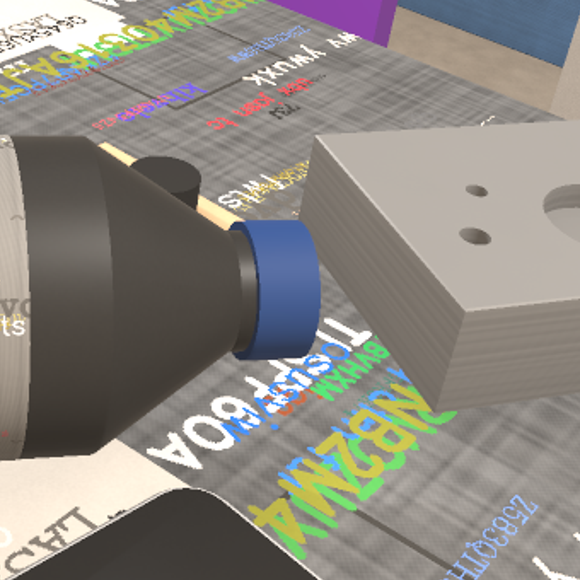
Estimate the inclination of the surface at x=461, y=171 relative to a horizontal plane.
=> ~0°
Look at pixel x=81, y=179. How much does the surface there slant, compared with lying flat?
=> ~14°
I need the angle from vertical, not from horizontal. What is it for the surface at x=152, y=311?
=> ~22°
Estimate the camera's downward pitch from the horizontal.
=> ~33°
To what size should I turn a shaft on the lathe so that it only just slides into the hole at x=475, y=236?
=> ~8 millimetres
